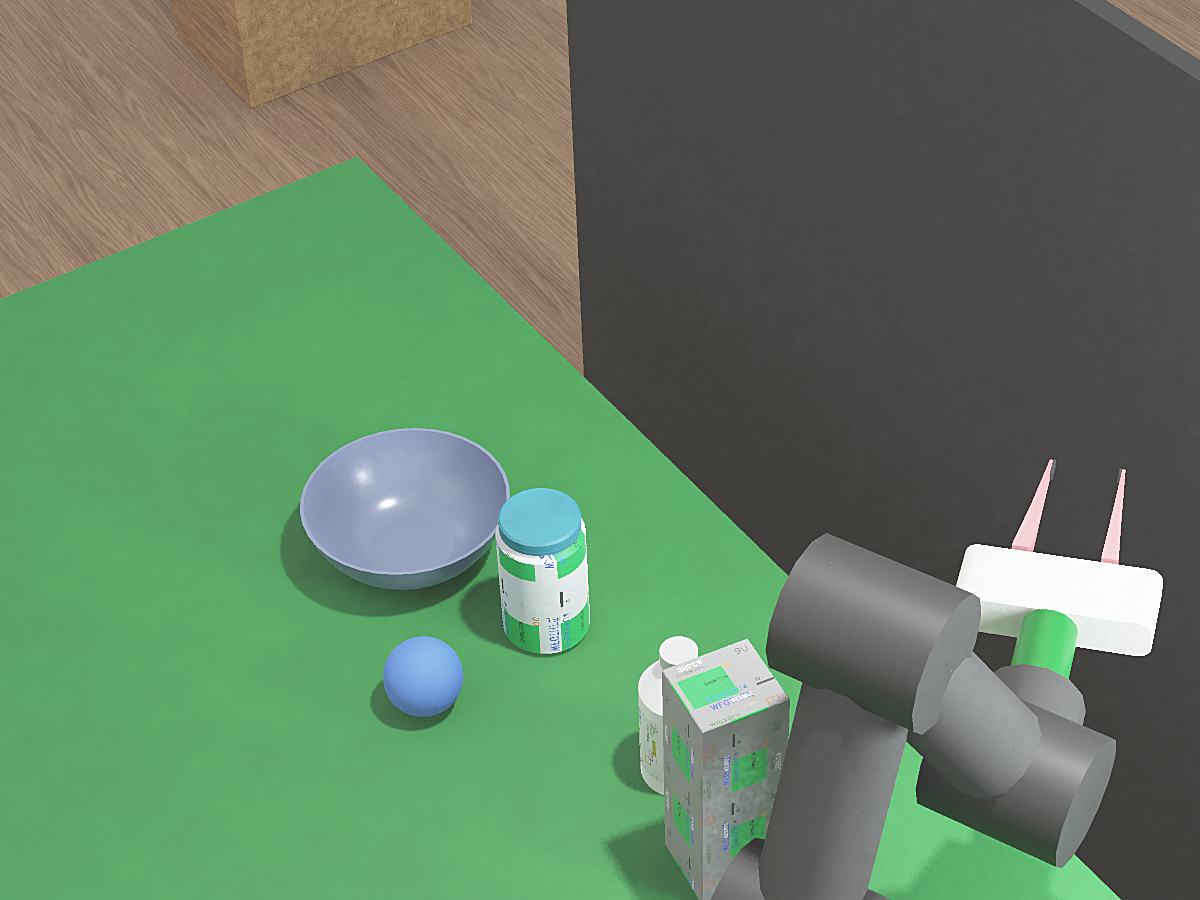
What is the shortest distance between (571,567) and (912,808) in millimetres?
340

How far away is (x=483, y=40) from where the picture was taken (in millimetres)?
4309

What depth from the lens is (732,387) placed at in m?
2.678

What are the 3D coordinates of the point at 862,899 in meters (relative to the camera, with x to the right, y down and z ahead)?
(0.183, 0.313, 1.657)

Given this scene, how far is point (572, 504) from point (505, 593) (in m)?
0.098

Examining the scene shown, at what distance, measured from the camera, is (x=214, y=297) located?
2.411 m

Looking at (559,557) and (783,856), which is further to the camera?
(559,557)

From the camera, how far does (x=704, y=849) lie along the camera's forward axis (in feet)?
5.891

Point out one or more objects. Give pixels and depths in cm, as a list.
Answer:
- jar [543,571]: 196.5 cm
- ball [423,676]: 194.9 cm

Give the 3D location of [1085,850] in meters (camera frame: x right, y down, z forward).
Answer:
(0.495, 0.408, 2.426)

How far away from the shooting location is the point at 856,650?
154.2 cm

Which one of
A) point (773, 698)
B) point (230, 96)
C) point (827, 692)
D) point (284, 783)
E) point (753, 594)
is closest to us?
point (827, 692)

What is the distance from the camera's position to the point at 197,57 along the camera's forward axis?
429.7 cm

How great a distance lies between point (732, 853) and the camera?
5.956ft

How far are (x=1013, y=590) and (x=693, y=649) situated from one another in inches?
9.83

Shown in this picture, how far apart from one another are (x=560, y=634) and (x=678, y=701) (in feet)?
0.993

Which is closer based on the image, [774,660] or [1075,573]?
[774,660]

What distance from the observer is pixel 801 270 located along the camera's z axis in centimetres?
243.9
